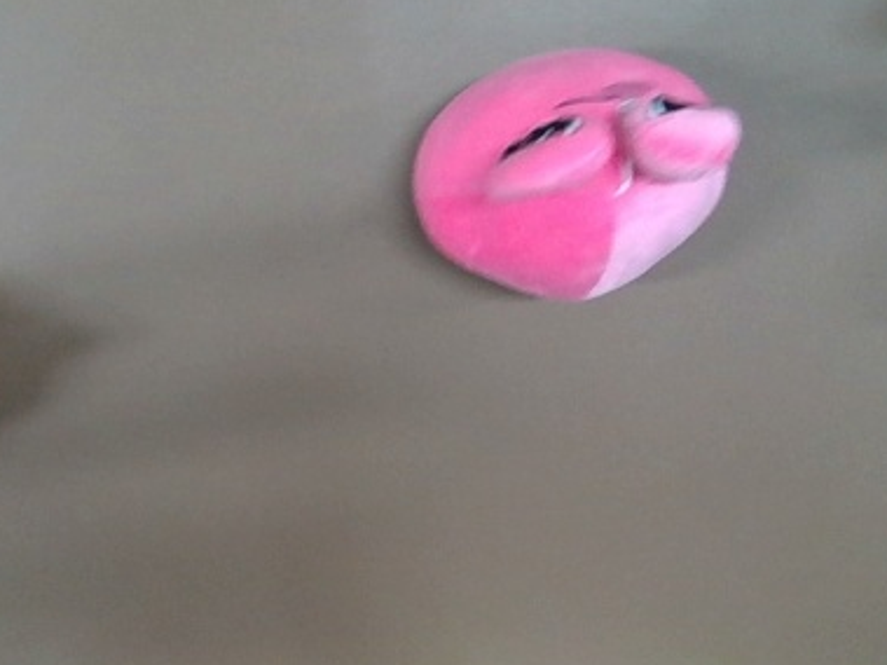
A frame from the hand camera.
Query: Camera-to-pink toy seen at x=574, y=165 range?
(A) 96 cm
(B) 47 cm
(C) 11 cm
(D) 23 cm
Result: (B)
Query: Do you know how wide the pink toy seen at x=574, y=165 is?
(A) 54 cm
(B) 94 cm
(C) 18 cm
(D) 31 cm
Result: (C)
